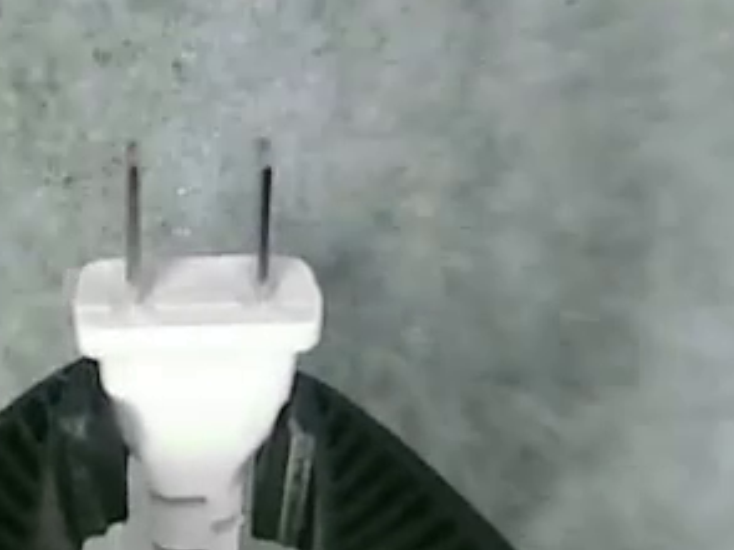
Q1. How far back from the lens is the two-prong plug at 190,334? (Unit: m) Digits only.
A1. 0.120

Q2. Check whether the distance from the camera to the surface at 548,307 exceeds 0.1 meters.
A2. yep

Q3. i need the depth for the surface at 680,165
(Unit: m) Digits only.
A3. 0.188

